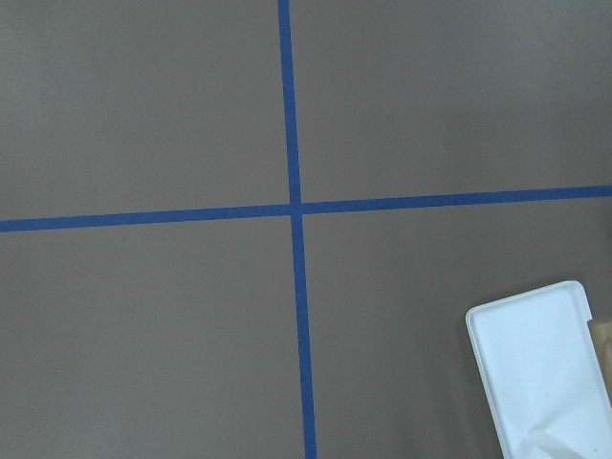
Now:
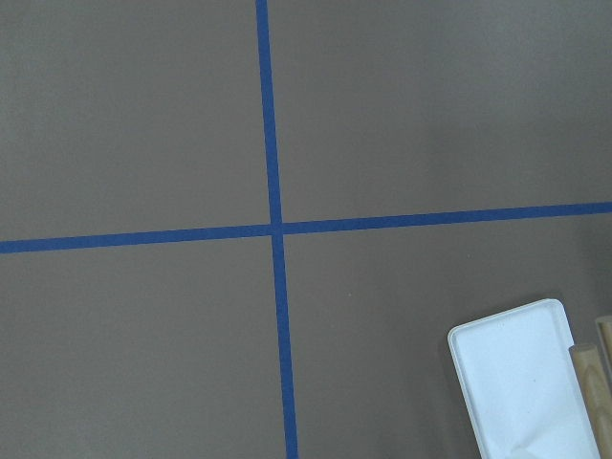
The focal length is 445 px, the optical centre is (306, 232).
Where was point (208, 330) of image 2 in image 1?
[229, 307]
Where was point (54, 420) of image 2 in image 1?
[82, 390]
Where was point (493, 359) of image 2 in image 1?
[512, 340]
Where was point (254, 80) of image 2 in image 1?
[275, 63]
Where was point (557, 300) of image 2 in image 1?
[577, 282]
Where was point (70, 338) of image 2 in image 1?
[97, 313]
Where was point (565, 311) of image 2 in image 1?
[586, 293]
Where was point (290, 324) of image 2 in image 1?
[308, 302]
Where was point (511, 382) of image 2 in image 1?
[529, 364]
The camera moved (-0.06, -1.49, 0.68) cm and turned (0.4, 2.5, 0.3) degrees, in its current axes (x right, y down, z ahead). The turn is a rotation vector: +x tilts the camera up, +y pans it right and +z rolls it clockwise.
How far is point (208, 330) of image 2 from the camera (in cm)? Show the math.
In image 1: (229, 307)
Lens distortion: small
With the camera's turn undone = (229, 307) rotated by (-0.4, -2.5, -0.3) degrees = (209, 311)
Disparity in y = 311 − 330 = -19 px
Pixels from centre = 311 − 232 = 79 px
Depth = (focal length × move down − pixels from centre × move ahead) / disparity = (445 × (-1.49) − 79 × 0.68) / (-19) = (-663.05 − 53.72) / (-19) = -716.77 / (-19) = 37.7 cm
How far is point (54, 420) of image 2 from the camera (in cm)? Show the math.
In image 1: (82, 390)
Lens distortion: small
With the camera's turn undone = (82, 390) rotated by (-0.4, -2.5, -0.3) degrees = (57, 399)
Disparity in y = 399 − 420 = -21 px
Pixels from centre = 399 − 232 = 167 px
Depth = (focal length × move down − pixels from centre × move ahead) / disparity = (445 × (-1.49) − 167 × 0.68) / (-21) = (-663.05 − 113.56) / (-21) = -776.61 / (-21) = 37.0 cm
